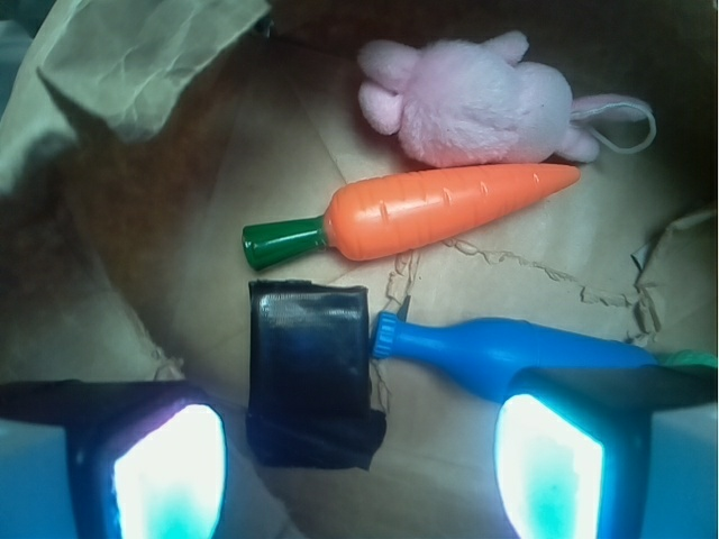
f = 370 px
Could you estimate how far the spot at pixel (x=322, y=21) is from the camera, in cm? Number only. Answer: 15.2
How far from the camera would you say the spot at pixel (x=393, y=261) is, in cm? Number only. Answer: 16.0
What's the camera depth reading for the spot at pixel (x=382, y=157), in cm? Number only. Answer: 16.3
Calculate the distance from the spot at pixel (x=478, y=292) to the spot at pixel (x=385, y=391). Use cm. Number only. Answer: 5.9
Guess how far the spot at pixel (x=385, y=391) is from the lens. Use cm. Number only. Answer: 15.4
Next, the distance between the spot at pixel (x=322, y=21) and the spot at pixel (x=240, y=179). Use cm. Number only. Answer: 7.5
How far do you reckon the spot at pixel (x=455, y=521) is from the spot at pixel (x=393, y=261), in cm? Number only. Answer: 11.7
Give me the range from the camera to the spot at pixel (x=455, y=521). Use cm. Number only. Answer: 15.6
